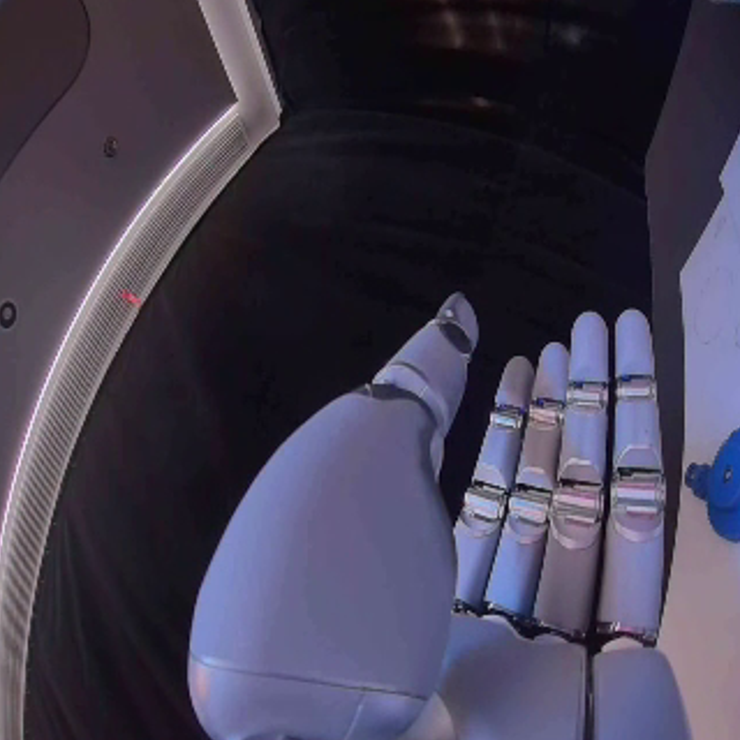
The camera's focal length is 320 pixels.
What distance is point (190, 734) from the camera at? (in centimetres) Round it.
50 centimetres
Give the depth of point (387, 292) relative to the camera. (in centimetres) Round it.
83 centimetres
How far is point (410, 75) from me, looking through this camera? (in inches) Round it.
44 inches
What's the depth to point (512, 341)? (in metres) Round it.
0.67 metres
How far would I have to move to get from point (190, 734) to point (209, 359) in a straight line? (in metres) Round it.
0.84 metres
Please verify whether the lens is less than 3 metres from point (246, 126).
yes
